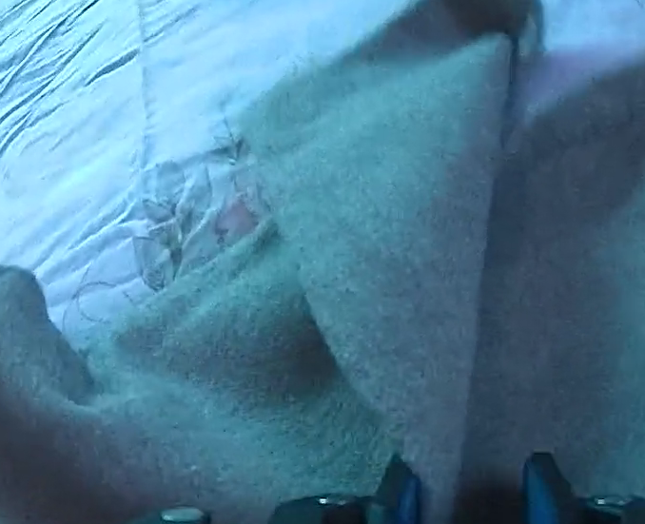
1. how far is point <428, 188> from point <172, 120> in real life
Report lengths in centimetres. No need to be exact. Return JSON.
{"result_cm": 22}
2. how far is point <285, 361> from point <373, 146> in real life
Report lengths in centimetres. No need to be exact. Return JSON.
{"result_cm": 6}
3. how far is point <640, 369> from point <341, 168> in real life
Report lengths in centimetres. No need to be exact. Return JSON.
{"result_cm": 10}
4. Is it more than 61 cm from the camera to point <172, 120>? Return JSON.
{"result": false}
